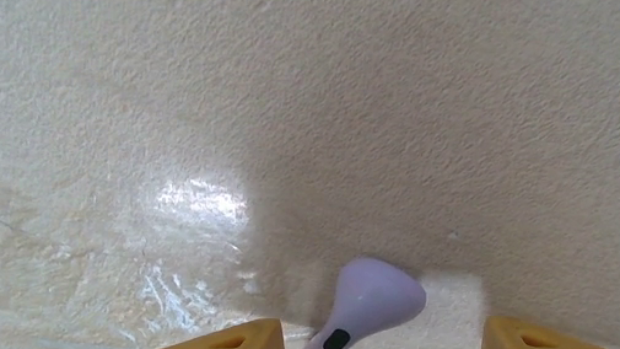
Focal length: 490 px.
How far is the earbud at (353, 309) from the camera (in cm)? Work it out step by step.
Real size ≈ 1.2 cm
Edge pixels: (337, 281), (368, 336)
Size in the image = √((368 − 337)² + (336 − 281)²) = 63 px
Depth = focal length × real size / size in the image = 490 × 1.2 / 63 = 9.3 cm
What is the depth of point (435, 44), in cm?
7.7
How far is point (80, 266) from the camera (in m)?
0.103
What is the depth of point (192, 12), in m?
0.080
